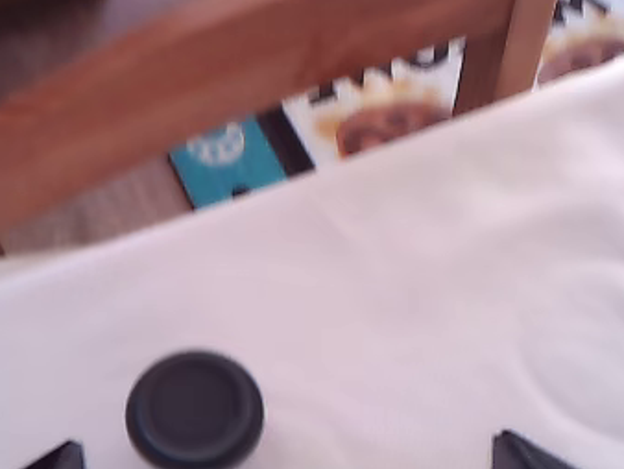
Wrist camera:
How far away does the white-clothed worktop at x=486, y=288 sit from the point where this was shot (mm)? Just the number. 299
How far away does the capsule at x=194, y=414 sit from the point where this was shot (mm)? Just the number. 225
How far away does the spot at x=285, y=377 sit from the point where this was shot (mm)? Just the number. 272
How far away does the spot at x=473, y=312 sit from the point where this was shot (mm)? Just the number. 293
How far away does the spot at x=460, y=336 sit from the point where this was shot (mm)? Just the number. 287
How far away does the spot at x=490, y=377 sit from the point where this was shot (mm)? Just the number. 279
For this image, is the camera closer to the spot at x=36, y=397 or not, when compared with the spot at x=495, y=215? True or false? True.
